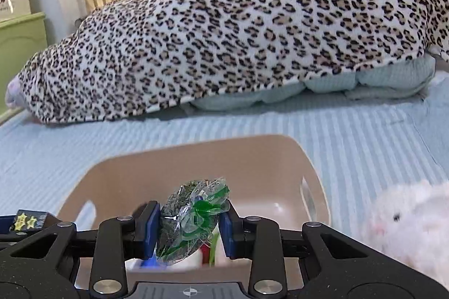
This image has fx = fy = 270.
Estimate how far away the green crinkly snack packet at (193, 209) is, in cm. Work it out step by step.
True size: about 4.5 cm
Edge pixels: (164, 262), (211, 180)
Size in the image = sqrt((211 - 164)^2 + (262 - 180)^2) = 95 px
Depth = focal length * true size / size in the image = 270 * 4.5 / 95 = 12.8 cm
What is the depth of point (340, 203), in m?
0.344
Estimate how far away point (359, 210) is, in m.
0.322
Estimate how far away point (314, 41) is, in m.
0.520
